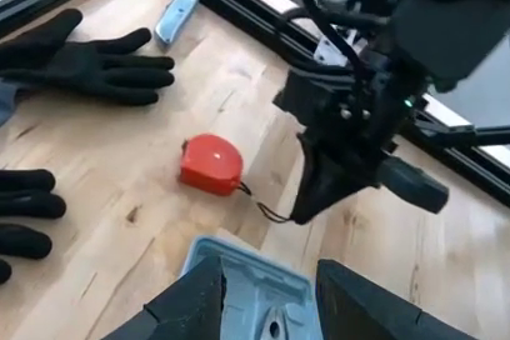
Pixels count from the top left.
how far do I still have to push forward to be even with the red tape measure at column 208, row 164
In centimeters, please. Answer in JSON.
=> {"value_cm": 27.8}
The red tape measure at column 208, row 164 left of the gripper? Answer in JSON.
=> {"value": true}
